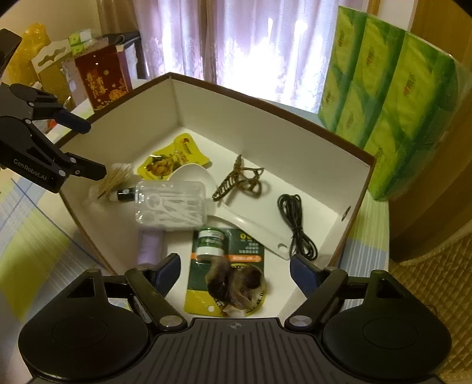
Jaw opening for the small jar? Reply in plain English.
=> I'd estimate 3.0 cm.
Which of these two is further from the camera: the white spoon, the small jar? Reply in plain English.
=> The white spoon is the farther one.
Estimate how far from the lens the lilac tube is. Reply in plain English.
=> Close to 25.5 cm.
